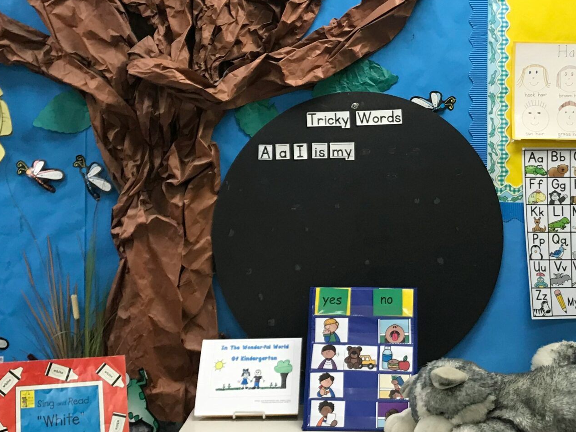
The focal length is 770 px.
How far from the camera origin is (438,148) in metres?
2.02

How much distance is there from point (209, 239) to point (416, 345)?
0.61 metres

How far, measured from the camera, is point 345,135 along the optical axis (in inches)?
80.3

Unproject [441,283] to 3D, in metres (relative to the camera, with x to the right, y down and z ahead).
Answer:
(0.41, 0.18, 2.03)

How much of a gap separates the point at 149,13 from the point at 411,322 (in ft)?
3.40

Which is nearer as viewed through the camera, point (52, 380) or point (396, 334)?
point (52, 380)

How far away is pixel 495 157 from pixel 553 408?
680 millimetres

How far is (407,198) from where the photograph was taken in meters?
2.03

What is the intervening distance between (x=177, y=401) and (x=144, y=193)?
1.78ft

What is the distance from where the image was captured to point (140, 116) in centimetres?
201

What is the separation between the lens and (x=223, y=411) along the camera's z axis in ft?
6.44

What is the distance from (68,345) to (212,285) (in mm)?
389

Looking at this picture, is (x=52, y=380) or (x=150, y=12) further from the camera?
(x=150, y=12)

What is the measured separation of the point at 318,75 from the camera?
6.56 ft

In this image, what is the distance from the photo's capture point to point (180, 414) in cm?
207

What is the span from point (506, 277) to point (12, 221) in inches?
51.5

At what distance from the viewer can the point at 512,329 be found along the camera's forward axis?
2047 mm

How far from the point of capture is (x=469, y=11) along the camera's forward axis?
2.01 m

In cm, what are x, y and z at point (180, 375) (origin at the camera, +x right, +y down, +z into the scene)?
(-27, 41, 207)

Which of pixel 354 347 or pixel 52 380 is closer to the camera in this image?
pixel 52 380

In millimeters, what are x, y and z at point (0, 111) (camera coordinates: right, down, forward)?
(-732, -273, 2081)
